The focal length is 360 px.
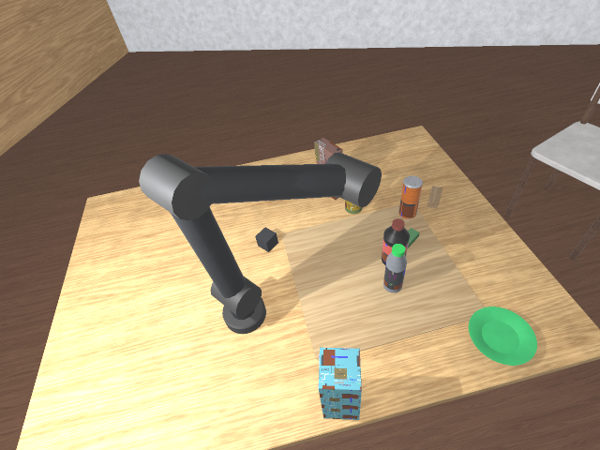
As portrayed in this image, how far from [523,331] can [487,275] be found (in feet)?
0.549

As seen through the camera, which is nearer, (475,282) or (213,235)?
(213,235)

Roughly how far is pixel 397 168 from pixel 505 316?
2.001 ft

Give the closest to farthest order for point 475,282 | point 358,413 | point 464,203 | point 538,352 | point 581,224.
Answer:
1. point 358,413
2. point 538,352
3. point 475,282
4. point 464,203
5. point 581,224

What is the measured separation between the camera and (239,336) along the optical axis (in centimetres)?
89.6

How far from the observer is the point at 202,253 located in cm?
67.9

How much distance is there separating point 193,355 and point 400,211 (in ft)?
2.313

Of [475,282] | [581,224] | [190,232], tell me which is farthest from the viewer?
[581,224]

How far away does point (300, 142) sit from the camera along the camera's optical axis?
2.810 metres

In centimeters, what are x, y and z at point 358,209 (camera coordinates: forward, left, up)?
(113.1, -18.4, 4.9)

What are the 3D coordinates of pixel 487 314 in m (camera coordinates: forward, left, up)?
(0.856, -0.448, -0.213)

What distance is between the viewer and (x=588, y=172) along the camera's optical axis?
5.322ft

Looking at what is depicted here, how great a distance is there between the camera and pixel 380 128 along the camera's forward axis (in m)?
2.824

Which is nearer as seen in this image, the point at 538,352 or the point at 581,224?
the point at 538,352

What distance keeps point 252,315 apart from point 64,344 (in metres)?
0.500

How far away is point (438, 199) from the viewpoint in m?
1.115

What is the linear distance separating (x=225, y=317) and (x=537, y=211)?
2.003m

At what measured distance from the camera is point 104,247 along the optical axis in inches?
45.34

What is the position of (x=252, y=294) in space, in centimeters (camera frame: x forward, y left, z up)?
(83.0, 10.9, -16.1)

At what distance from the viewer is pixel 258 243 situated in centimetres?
107.6

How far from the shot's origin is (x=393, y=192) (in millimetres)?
1190

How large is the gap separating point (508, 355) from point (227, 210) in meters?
0.886
